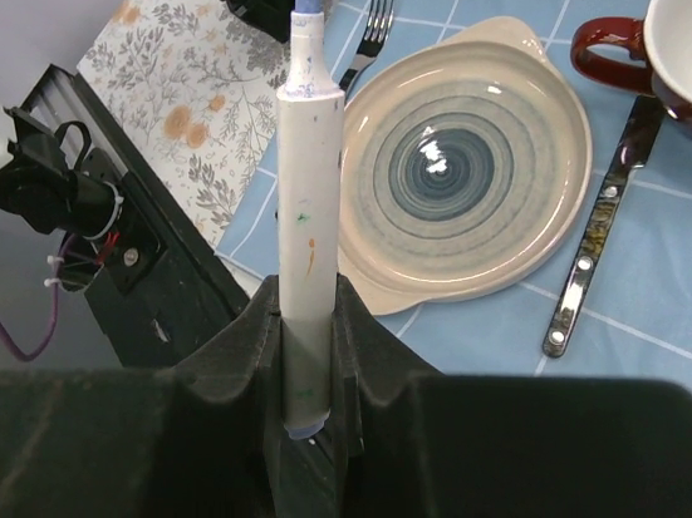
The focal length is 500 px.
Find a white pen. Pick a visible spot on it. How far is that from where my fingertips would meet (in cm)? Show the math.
Where the fingertips would meet: pixel (309, 286), depth ≈ 14.9 cm
White pen: pixel (309, 97), depth ≈ 8.8 cm
Forward = object depth - fingertip depth = 8.8 - 14.9 = -6.1 cm
Right of the fingertips ≈ 0.1 cm
Down from the fingertips ≈ -4.1 cm
Straight-line distance = √(forward² + right² + down²) = √((-6.1)² + 0.1² + (-4.1)²) = 7.4 cm
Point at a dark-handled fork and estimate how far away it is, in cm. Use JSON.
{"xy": [379, 19], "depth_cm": 41.9}
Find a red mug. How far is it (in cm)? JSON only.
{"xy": [672, 40], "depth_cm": 25.0}
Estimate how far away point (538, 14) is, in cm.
34.9
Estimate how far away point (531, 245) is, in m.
0.298
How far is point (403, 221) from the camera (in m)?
0.349
